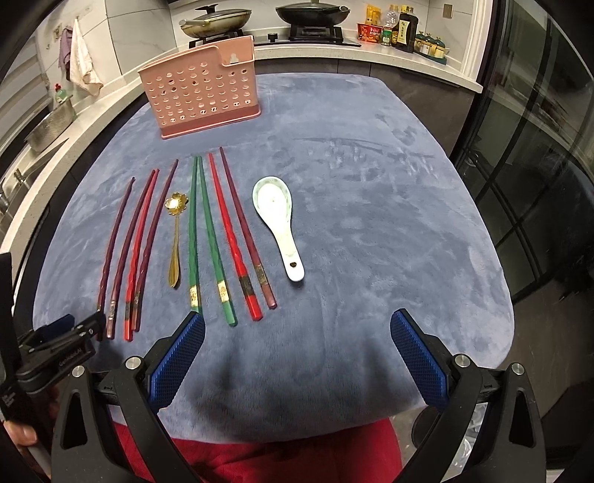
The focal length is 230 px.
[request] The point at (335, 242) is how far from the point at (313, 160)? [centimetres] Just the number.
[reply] 12.4
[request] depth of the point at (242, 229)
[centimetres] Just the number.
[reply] 22.1
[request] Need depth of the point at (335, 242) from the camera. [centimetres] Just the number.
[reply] 21.3
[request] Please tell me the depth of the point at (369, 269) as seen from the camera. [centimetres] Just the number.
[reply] 19.8
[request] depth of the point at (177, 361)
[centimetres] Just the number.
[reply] 7.7
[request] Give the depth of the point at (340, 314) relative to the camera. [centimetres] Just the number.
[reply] 17.9
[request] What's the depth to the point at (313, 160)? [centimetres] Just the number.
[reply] 27.6
